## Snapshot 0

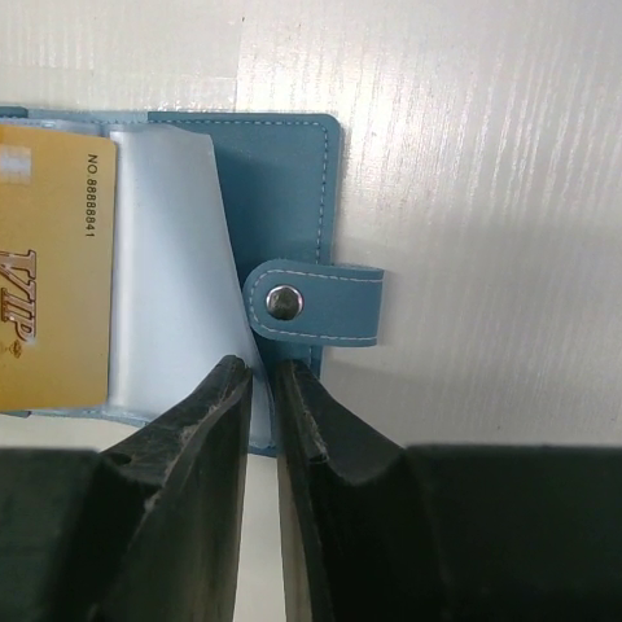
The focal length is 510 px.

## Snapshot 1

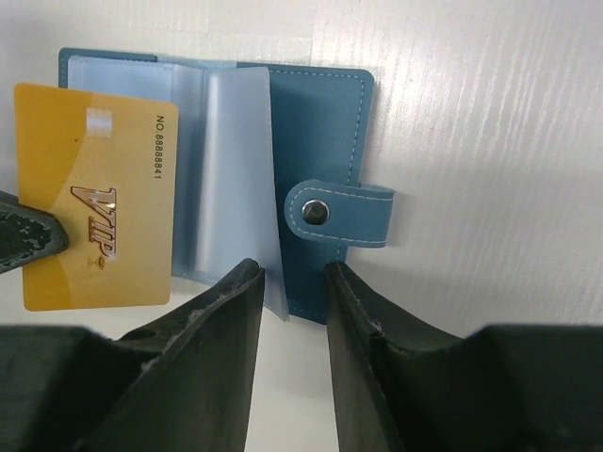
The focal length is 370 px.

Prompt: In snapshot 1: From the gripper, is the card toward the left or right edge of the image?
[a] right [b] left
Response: b

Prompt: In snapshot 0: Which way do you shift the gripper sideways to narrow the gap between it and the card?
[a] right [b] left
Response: b

